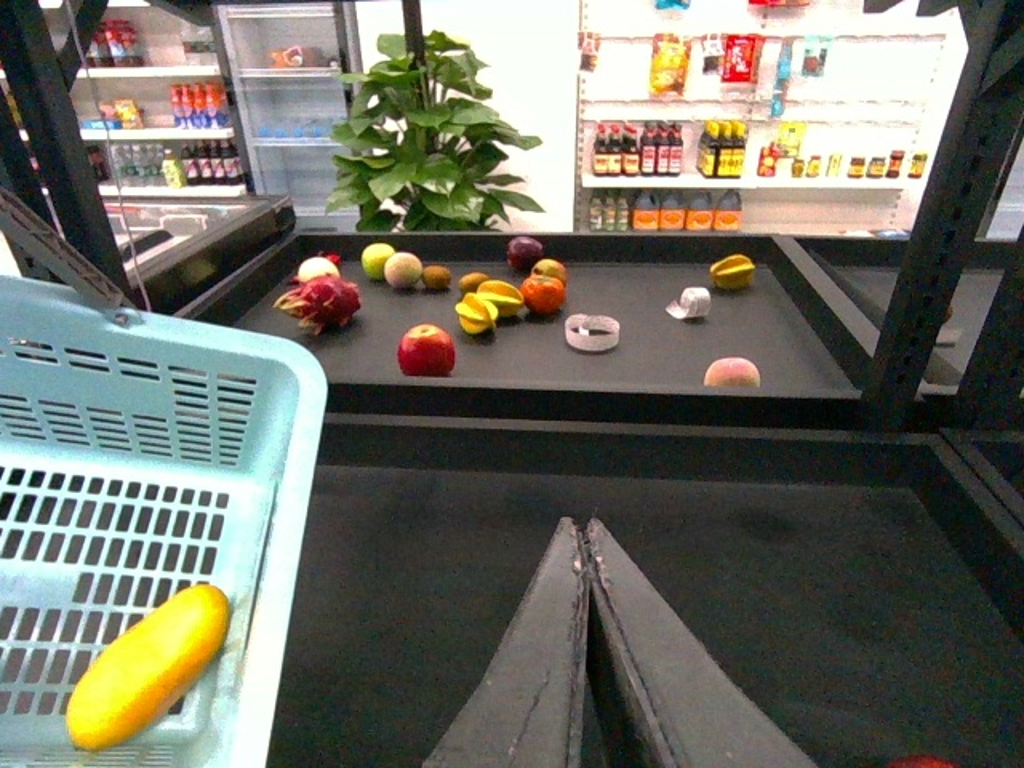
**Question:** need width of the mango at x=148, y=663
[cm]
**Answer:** 5.7

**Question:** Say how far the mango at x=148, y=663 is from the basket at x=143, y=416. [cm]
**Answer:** 16.9

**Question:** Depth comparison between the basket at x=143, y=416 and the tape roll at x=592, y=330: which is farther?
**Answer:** tape roll

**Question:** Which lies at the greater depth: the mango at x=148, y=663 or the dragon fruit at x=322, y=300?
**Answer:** dragon fruit

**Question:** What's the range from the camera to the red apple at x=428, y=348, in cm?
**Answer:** 102.5

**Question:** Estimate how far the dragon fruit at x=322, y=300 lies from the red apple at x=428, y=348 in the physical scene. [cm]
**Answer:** 29.8

